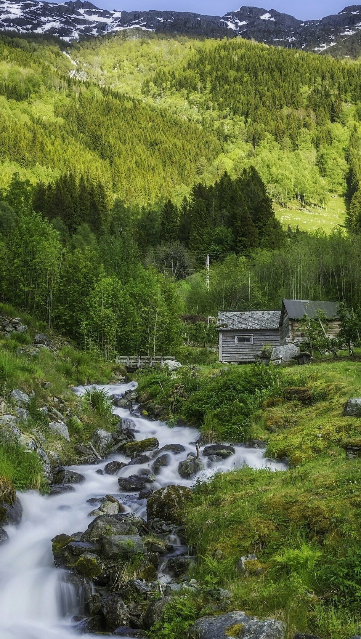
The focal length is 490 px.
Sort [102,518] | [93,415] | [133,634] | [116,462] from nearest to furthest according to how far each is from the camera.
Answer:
[133,634] < [102,518] < [116,462] < [93,415]

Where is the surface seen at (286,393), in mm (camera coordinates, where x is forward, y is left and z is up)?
(17411, -3783, -2628)

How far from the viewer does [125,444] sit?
15.7m

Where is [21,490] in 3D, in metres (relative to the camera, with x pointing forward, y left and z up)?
(10.81, 3.57, -3.86)

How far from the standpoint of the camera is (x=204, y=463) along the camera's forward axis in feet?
44.5

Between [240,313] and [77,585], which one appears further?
[240,313]

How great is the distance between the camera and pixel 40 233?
3849cm

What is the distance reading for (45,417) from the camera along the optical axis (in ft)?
48.1

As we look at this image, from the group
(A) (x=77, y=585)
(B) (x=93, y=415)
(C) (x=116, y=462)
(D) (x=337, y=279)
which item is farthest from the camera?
(D) (x=337, y=279)

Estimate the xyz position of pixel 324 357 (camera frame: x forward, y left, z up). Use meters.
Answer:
(26.72, -7.89, -2.06)

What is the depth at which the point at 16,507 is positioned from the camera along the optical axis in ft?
33.1

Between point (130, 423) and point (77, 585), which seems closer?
point (77, 585)

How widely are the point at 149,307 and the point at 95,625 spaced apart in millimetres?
30021

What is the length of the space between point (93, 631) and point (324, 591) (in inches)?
136

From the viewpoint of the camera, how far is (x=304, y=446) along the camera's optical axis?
12.4 meters

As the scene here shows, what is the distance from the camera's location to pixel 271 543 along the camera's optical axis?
7.79m

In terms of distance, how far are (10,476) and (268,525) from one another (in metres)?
5.65

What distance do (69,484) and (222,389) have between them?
7.69 m

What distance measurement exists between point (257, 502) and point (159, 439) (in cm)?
778

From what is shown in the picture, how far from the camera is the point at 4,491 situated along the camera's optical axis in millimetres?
9991

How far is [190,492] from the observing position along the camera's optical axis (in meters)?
11.2

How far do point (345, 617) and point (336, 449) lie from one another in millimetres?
6000

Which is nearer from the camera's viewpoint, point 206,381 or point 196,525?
point 196,525
